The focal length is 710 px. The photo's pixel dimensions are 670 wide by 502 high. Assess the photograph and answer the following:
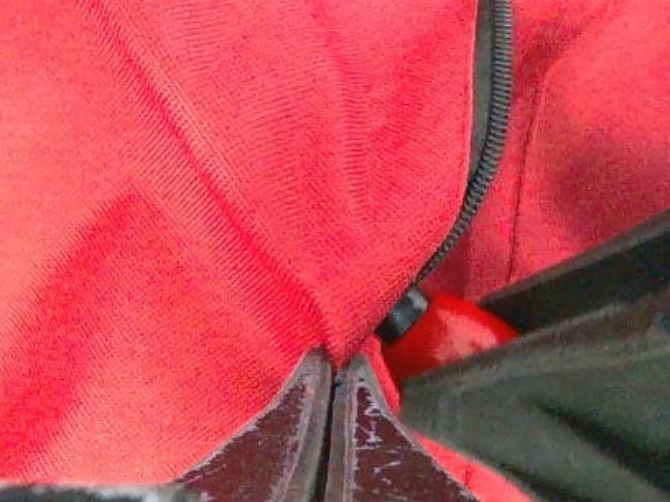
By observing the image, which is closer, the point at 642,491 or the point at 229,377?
the point at 642,491

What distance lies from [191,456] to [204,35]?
3.74 inches

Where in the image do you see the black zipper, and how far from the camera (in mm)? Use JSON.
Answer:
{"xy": [488, 101], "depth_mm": 159}

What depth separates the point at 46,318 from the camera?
0.549ft

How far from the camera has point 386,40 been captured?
0.168 m

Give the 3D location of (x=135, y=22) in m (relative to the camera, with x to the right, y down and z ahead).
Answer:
(-0.043, -0.049, 0.158)

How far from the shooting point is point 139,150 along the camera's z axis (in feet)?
0.532

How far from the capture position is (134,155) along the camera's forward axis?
0.163 metres

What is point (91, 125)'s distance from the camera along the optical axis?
0.537ft

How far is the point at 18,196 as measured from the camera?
0.545ft

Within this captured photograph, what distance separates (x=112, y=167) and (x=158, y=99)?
0.062 feet

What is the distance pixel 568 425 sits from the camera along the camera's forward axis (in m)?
0.141

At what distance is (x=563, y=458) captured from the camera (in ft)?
0.482

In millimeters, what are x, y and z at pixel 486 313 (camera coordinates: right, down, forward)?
(40, 17, 185)

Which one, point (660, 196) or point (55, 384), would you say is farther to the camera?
point (660, 196)

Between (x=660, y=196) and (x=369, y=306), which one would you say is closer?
(x=369, y=306)

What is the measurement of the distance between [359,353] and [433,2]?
8.5 cm
